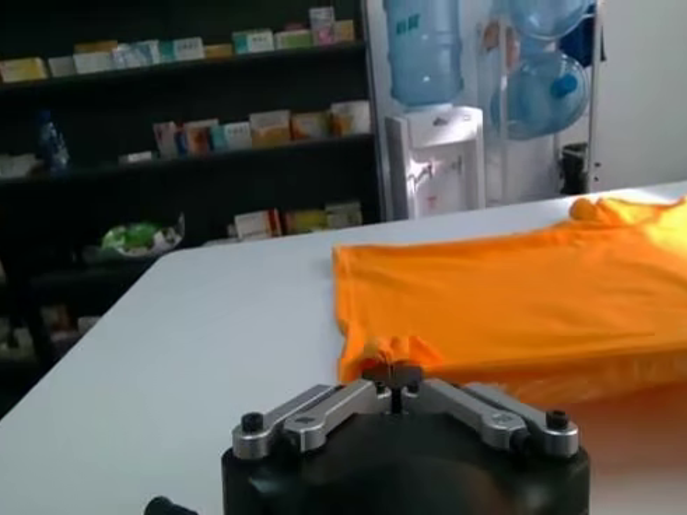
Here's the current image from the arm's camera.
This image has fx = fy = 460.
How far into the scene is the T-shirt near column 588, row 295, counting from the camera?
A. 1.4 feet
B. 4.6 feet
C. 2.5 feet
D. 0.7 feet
A.
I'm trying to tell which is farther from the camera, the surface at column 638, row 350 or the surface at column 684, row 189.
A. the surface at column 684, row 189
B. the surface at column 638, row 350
A.
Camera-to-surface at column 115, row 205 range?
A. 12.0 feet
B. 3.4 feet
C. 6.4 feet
C.
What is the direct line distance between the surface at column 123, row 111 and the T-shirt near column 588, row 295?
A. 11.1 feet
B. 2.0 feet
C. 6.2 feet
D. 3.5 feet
C.
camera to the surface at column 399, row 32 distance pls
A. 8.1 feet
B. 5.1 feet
B.
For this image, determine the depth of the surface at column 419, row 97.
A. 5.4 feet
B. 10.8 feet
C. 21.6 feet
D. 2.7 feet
A.
